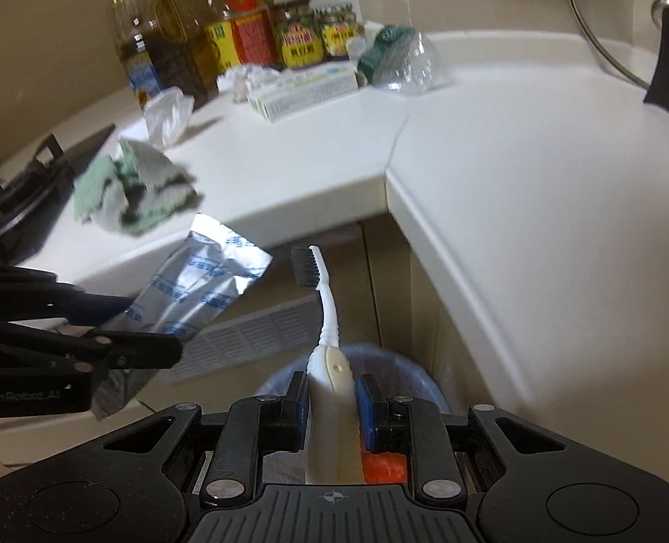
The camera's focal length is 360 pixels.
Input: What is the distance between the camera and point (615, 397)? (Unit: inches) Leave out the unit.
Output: 5
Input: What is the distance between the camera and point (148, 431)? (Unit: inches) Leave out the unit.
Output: 3
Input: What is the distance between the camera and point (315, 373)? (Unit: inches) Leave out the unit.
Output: 5
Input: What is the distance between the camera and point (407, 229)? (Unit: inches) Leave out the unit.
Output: 10
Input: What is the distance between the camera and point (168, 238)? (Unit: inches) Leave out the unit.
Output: 11
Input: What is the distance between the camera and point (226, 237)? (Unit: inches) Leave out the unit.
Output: 8
